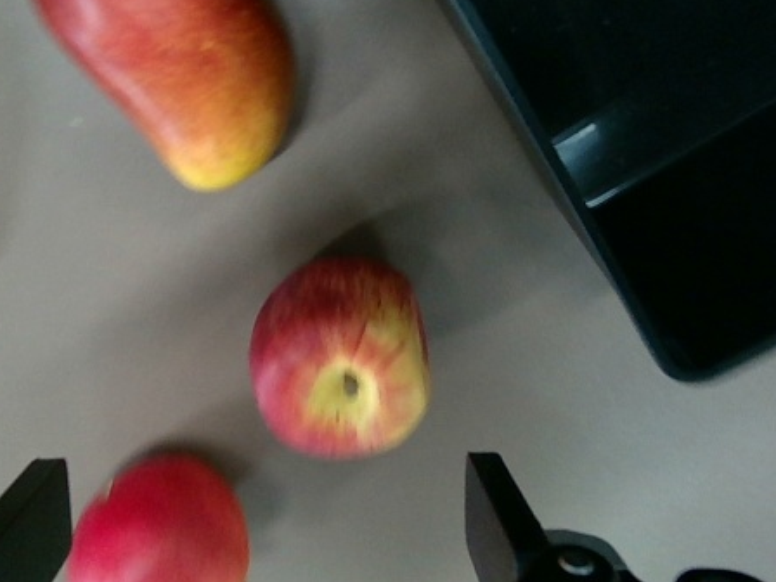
To grasp the red-and-yellow apple at (340, 357), what opening width is needed (inches)?
2.5 inches.
Pick the farther one: the pomegranate at (158, 563) or the red-and-yellow apple at (340, 357).
The pomegranate.
The pomegranate at (158, 563) and the red-and-yellow apple at (340, 357): distance (inches)?
4.7 inches.
